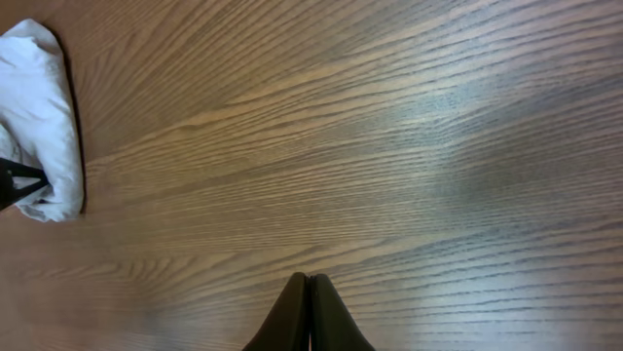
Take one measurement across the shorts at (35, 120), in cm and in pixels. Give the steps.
Actual size ≈ 29.3 cm
Edges: (23, 20), (48, 220)
Size in pixels = √((48 - 23)² + (220 - 20)²) = 202 px
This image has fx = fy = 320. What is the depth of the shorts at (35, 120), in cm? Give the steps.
Depth = focal length × actual size / size in pixels = 320 × 29.3 / 202 = 46.4 cm
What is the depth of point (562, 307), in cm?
23.0
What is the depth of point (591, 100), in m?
0.200
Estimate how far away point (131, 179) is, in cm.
43.4
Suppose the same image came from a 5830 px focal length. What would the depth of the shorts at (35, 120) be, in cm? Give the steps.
Depth = focal length × actual size / size in pixels = 5830 × 29.3 / 202 = 845.6 cm
